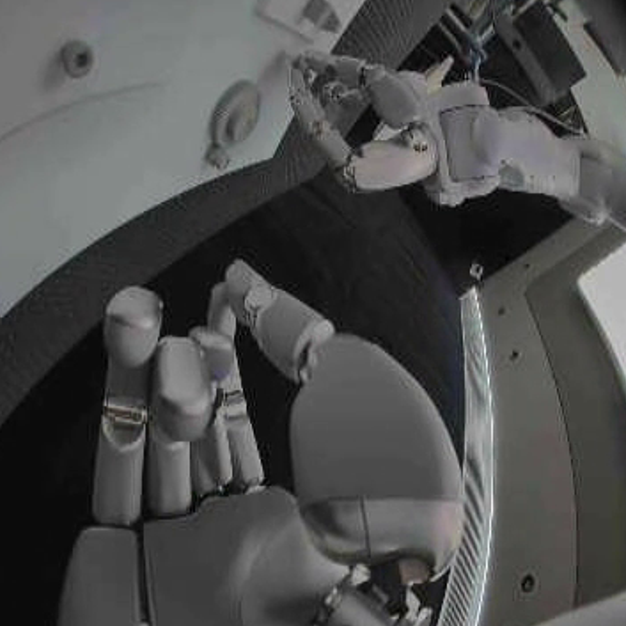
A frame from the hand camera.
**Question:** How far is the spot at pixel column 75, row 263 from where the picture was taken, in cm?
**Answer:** About 14.0 cm

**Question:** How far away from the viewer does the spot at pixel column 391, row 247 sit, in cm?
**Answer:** About 179.1 cm

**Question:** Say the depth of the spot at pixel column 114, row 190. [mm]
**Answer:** About 132 mm

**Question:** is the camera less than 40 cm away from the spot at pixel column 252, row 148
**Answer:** Yes

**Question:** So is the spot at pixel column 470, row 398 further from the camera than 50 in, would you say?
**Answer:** Yes

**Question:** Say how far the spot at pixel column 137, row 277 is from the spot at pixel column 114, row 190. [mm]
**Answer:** About 142 mm

